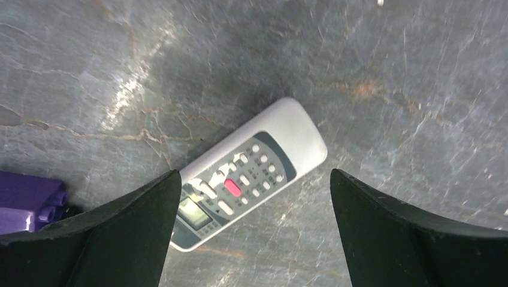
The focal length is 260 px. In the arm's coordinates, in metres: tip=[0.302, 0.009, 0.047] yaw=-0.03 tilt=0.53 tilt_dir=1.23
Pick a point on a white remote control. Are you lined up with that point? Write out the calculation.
White remote control: pixel (274, 149)
Spot straight below the gripper: (249, 161)
Error right in the picture ≈ 0.017 m
Error up in the picture ≈ 0.007 m
Picture right, in the arm's axes = (cos(yaw), sin(yaw)) = (cos(-0.03), sin(-0.03)) = (1.000, -0.030)
Picture up, in the arm's axes = (-sin(yaw), cos(yaw)) = (0.030, 1.000)
Move = error right × picture right + error up × picture up = 0.017 × (1.000, -0.030) + 0.007 × (0.030, 1.000) = (0.017, 0.006) m
Target = tip + move = (0.302, 0.009) + (0.017, 0.006) = (0.319, 0.015) m
Length of the move = √(0.017² + 0.006²) = 0.018 m
Lined up (within 0.02 m)? 0.018 < 0.02, so yes
